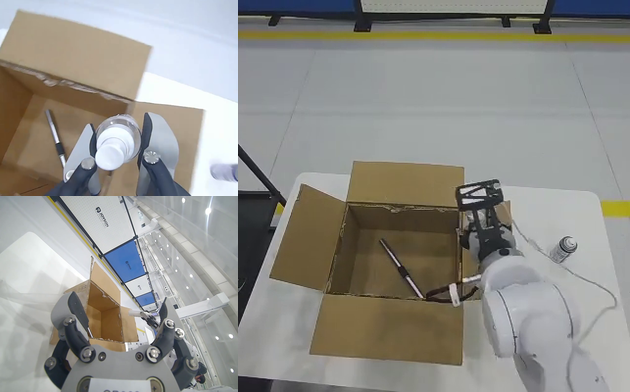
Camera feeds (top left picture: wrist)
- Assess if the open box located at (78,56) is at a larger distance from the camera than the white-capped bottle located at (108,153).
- yes
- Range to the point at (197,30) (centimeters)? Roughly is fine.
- about 144 cm
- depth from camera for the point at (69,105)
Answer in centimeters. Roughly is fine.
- about 44 cm
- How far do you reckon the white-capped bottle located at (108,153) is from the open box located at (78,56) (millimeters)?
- about 266 mm
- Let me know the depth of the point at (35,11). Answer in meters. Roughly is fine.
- about 1.50 m
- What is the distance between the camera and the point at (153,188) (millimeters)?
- about 73 mm
